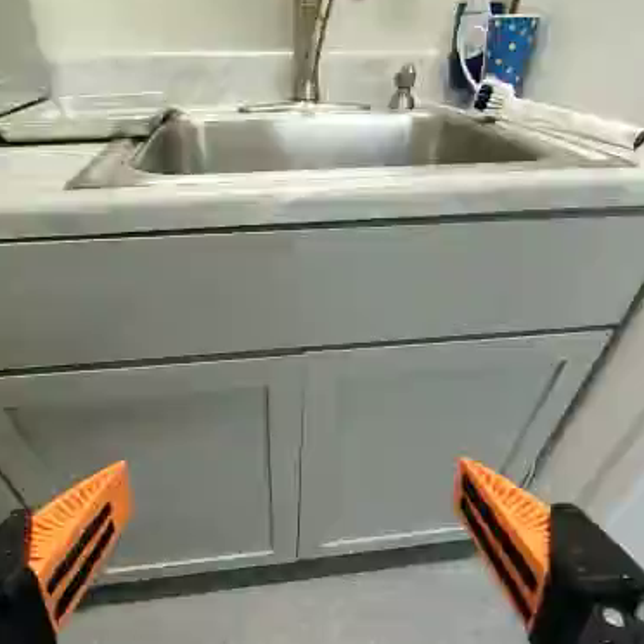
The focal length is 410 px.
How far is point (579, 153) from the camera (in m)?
0.502
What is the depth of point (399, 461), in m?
0.709
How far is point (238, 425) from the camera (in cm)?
60.2
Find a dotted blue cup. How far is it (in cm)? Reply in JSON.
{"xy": [513, 33], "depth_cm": 70.7}
